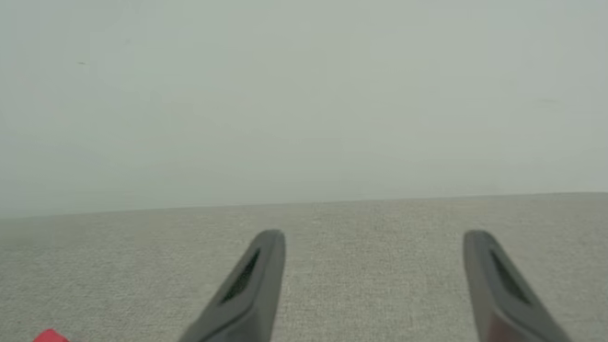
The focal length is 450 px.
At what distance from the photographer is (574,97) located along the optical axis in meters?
0.597

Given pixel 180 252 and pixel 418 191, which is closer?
pixel 180 252

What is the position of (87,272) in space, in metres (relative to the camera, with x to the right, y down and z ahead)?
(-0.187, 0.089, 0.413)

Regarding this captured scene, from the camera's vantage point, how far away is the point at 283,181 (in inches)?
27.93

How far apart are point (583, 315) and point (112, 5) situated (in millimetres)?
670

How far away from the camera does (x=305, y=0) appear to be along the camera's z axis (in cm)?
61.9

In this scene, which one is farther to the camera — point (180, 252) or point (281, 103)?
point (281, 103)

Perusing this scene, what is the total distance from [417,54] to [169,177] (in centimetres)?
41.6

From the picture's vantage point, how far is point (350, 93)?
2.127 feet

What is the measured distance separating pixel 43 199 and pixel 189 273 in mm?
524

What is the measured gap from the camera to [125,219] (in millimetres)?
538

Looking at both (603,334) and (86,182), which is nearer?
(603,334)

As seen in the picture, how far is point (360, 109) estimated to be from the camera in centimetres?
65.3

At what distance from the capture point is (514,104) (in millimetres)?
614

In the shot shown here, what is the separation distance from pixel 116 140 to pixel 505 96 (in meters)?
0.577

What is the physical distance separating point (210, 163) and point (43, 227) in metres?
0.243

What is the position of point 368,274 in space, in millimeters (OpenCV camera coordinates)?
(51, 82, 352)

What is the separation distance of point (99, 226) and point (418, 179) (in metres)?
0.424

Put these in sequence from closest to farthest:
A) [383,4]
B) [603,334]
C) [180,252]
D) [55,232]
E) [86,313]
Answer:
1. [603,334]
2. [86,313]
3. [180,252]
4. [55,232]
5. [383,4]

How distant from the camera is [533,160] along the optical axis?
2.084 ft

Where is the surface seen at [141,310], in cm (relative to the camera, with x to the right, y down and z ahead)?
(-12.1, 10.4, 34.7)

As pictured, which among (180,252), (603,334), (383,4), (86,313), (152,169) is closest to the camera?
(603,334)

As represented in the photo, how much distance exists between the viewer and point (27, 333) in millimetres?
341
